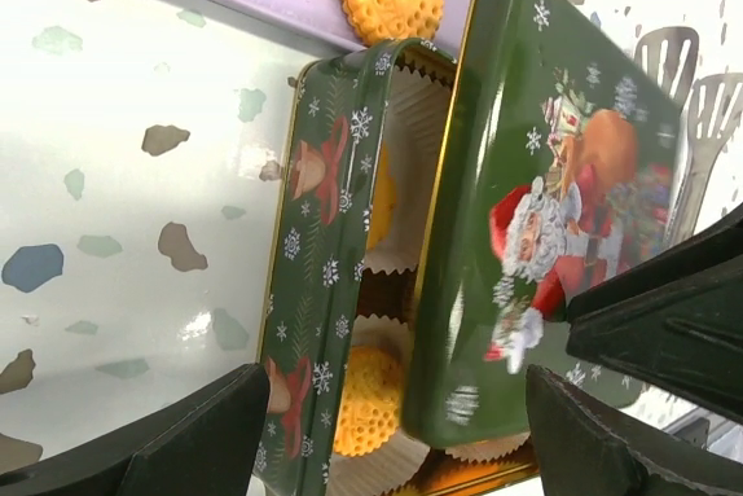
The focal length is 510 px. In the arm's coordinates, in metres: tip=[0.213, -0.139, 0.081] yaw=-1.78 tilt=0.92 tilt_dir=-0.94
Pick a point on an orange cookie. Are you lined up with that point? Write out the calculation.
Orange cookie: at (386, 7)
Where the gripper would land, going straight down: (356, 356)
Error right in the image ~ 0.042 m
Error up in the image ~ 0.121 m
Image right, in the arm's axes = (cos(yaw), sin(yaw)) = (cos(-1.78), sin(-1.78)) = (-0.208, -0.978)
Image up, in the arm's axes = (-sin(yaw), cos(yaw)) = (0.978, -0.208)
Move = error right * image right + error up * image up = 0.042 * (-0.208, -0.978) + 0.121 * (0.978, -0.208) = (0.110, -0.066) m
Goal = tip + move = (0.213, -0.139) + (0.110, -0.066) = (0.323, -0.205) m
Length of the move = sqrt(0.110**2 + (-0.066)**2) = 0.128 m
Lined up (within 0.02 m)? 0.128 >= 0.02, so no
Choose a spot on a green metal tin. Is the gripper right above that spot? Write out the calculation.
Green metal tin: at (541, 73)
Where the gripper would land, going straight down: (356, 356)
Error right in the image ~ 0.069 m
Error up in the image ~ 0.093 m
Image right, in the arm's axes = (cos(yaw), sin(yaw)) = (cos(-1.78), sin(-1.78)) = (-0.208, -0.978)
Image up, in the arm's axes = (-sin(yaw), cos(yaw)) = (0.978, -0.208)
Move = error right * image right + error up * image up = 0.069 * (-0.208, -0.978) + 0.093 * (0.978, -0.208) = (0.077, -0.087) m
Goal = tip + move = (0.213, -0.139) + (0.077, -0.087) = (0.290, -0.226) m
Length of the move = sqrt(0.077**2 + (-0.087)**2) = 0.116 m
Lined up (within 0.02 m)? 0.116 >= 0.02, so no
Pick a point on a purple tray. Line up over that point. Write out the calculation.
Purple tray: at (303, 4)
Where the gripper would land, going straight down: (356, 356)
Error right in the image ~ 0.013 m (as if seen from straight overhead; perspective puts the point's pixel left of the landing spot)
Error up in the image ~ 0.118 m
Image right, in the arm's axes = (cos(yaw), sin(yaw)) = (cos(-1.78), sin(-1.78)) = (-0.208, -0.978)
Image up, in the arm's axes = (-sin(yaw), cos(yaw)) = (0.978, -0.208)
Move = error right * image right + error up * image up = 0.013 * (-0.208, -0.978) + 0.118 * (0.978, -0.208) = (0.113, -0.037) m
Goal = tip + move = (0.213, -0.139) + (0.113, -0.037) = (0.326, -0.176) m
Length of the move = sqrt(0.113**2 + (-0.037)**2) = 0.119 m
Lined up already (within 0.02 m)? 0.119 >= 0.02, so no
